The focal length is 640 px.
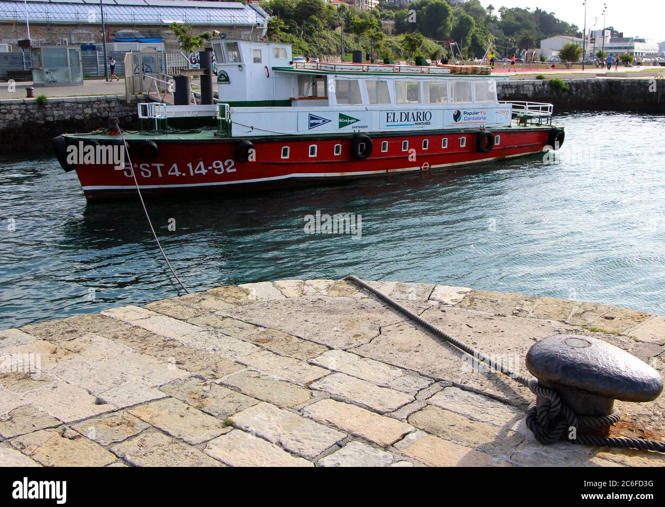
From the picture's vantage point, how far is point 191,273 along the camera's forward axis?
12082mm

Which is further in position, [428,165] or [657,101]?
[657,101]

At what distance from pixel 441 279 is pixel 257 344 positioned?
6.01 metres

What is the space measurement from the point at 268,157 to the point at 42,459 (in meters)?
14.6

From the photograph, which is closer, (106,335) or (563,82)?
(106,335)

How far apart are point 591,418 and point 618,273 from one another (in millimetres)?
8838

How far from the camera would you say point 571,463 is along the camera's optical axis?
420cm

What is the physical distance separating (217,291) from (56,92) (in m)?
26.5

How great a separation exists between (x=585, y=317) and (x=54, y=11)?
56713mm

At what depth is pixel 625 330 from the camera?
21.5ft

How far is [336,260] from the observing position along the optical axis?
12673 millimetres

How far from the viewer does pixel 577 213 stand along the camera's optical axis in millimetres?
17116

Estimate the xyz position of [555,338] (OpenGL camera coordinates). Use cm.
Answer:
(162, -62, -464)

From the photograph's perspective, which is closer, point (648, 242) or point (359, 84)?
point (648, 242)

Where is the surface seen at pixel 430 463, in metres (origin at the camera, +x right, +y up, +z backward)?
(0.66, -1.40, -4.25)

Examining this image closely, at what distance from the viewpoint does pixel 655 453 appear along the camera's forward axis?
4.33m

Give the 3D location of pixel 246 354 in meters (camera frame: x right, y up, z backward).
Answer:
(-0.83, -0.97, -6.11)

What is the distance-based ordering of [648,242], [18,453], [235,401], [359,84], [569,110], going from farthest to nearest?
[569,110], [359,84], [648,242], [235,401], [18,453]

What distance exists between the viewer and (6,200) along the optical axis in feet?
57.5

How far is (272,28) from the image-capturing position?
41.2m

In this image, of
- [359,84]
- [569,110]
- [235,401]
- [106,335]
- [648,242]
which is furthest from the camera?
[569,110]

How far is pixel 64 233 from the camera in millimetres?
14563

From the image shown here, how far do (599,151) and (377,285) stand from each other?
22.8 m
